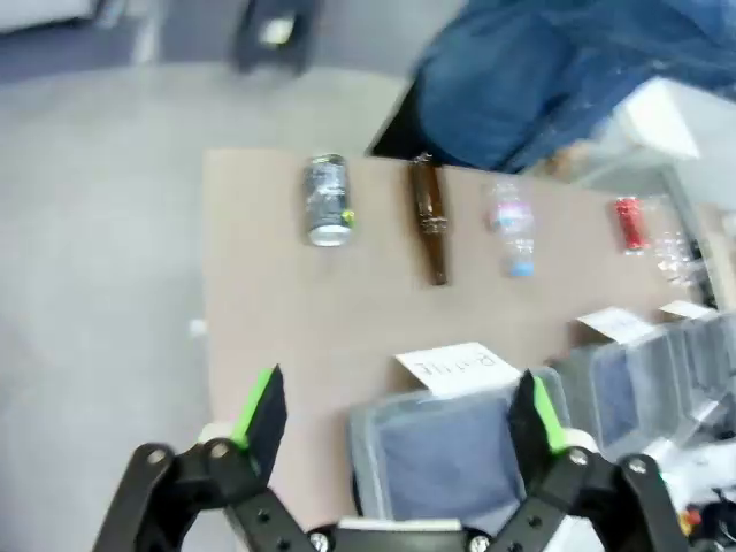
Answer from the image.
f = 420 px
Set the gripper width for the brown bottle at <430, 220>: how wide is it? Something like 40 mm.
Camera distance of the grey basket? The camera is 513 mm from the grey basket.
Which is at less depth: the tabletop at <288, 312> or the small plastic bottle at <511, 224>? It's the tabletop.
